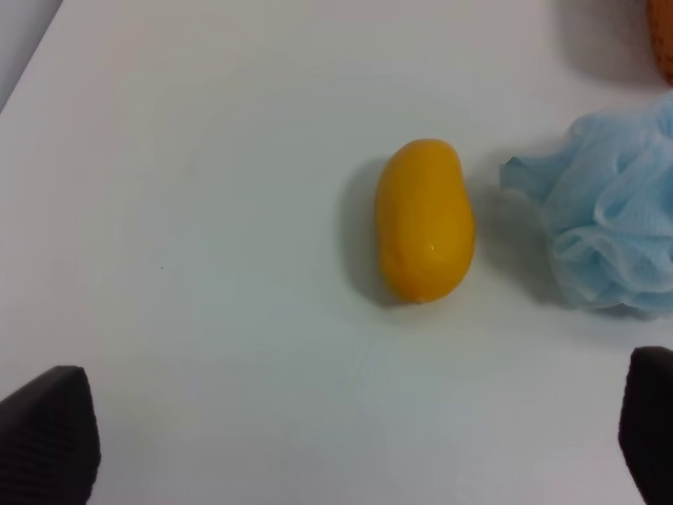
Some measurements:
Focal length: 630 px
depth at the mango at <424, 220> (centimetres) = 29.5
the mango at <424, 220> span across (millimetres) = 48
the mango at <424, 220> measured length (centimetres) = 8.3
